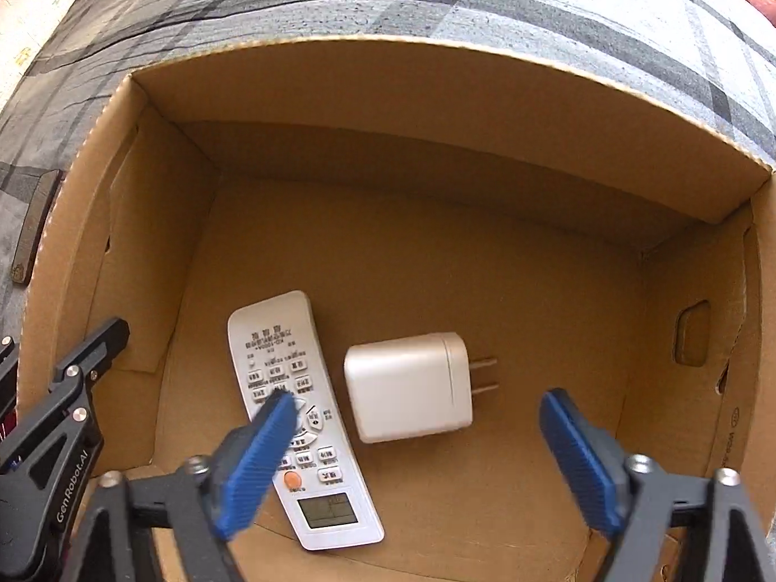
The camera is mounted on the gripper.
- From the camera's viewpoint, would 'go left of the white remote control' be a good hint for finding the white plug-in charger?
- No
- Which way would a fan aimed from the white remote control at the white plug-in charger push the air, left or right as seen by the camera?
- Right
